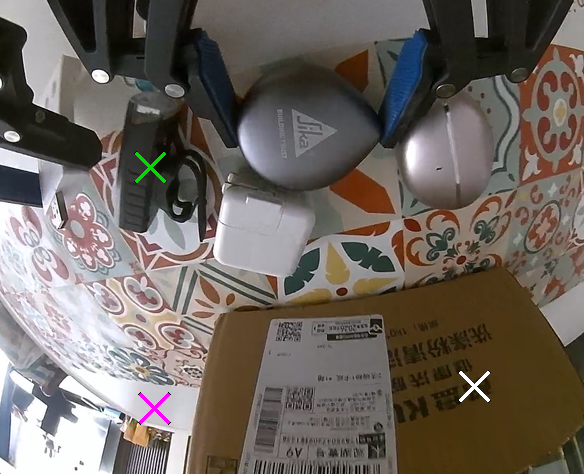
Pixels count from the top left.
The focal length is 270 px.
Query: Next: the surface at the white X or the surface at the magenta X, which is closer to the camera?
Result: The surface at the white X
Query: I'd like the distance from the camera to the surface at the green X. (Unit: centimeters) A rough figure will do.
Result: 11 centimetres
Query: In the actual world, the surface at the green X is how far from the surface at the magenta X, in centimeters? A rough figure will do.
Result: 52 centimetres
